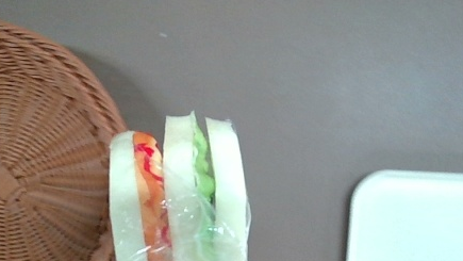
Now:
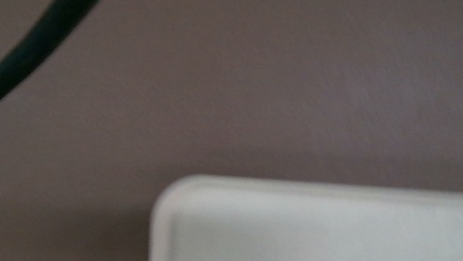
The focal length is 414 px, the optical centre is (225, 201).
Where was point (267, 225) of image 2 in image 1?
[426, 199]
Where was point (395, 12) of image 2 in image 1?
out of view
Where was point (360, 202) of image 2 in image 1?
out of view
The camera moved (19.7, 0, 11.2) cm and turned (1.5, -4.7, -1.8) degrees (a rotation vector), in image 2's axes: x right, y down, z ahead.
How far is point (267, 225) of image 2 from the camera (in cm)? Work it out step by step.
Same point in image 1: (426, 199)
Lens distortion: small
With the camera's turn undone = (426, 199) rotated by (-1.5, 4.7, 1.8) degrees = (470, 217)
Shift in x = 470 − 267 = 203 px
Pixels from centre = 470 − 225 = 245 px
Depth = (focal length × move right − pixels from centre × move ahead) ÷ shift = (414 × 19.7 − 245 × 11.2) ÷ 203 = (8155.8 − 2744) ÷ 203 = 5411.8 ÷ 203 = 26.7 cm
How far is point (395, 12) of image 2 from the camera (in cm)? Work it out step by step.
Same point in image 1: out of view, so can't triangulate
Estimated depth ≈ 24.3 cm
